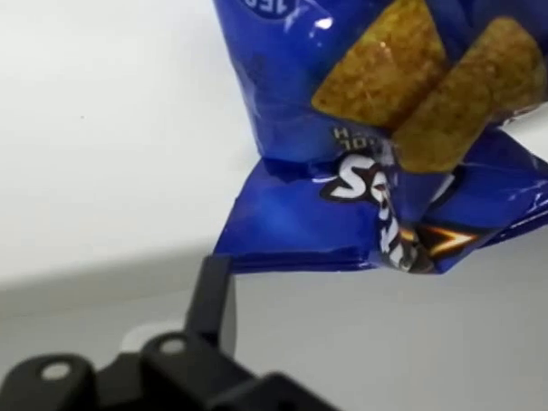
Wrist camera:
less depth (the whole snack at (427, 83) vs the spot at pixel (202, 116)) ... The whole snack at (427, 83)
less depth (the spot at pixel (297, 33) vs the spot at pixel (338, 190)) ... The spot at pixel (297, 33)
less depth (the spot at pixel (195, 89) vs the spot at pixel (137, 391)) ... The spot at pixel (137, 391)
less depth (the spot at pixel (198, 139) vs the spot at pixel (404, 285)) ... The spot at pixel (198, 139)
